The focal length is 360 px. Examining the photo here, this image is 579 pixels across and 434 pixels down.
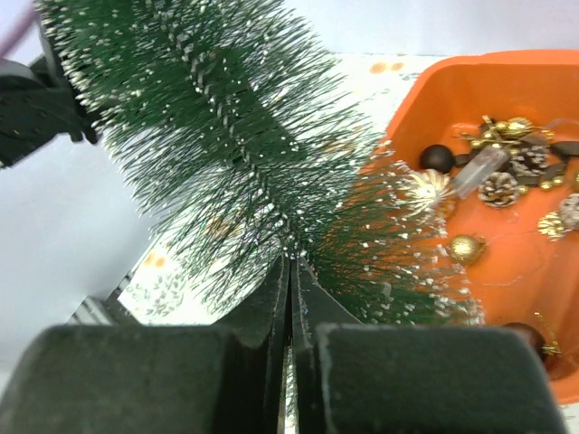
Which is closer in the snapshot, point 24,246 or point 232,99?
point 232,99

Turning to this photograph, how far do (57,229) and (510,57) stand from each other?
79.3 cm

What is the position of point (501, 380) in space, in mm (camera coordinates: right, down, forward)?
(18, 14, 30)

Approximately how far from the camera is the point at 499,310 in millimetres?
401

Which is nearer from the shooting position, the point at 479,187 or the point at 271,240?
the point at 271,240

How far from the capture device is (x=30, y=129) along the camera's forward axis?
0.899 ft

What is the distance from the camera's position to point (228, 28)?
0.472 ft

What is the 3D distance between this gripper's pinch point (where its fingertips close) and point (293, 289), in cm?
4.5

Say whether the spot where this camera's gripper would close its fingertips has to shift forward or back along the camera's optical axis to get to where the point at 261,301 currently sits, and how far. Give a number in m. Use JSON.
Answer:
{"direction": "back", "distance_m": 0.055}

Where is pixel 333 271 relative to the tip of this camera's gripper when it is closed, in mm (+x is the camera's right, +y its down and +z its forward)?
(19, 3, 6)

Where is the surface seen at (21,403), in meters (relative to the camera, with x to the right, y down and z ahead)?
(-0.023, 0.015, 0.029)

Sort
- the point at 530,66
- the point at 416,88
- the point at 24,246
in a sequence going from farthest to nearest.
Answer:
the point at 24,246
the point at 416,88
the point at 530,66

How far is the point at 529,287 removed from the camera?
400mm

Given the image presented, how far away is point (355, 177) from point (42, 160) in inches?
26.08

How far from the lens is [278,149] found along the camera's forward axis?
15.1 centimetres

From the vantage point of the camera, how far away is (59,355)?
3.2 centimetres

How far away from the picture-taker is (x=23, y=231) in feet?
2.070

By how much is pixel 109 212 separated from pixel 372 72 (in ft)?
2.013

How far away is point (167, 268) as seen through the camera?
0.692m

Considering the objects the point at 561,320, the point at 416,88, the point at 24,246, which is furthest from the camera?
the point at 24,246

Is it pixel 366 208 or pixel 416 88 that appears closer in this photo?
pixel 366 208

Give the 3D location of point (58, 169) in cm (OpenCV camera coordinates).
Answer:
(-42.8, -9.4, 63.9)

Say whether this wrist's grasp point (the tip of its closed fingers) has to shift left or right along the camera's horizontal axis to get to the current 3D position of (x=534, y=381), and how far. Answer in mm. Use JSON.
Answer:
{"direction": "right", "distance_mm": 22}

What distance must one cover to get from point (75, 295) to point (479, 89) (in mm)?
832

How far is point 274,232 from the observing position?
15.3cm

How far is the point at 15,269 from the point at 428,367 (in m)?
0.807

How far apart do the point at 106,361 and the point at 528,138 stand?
1.822ft
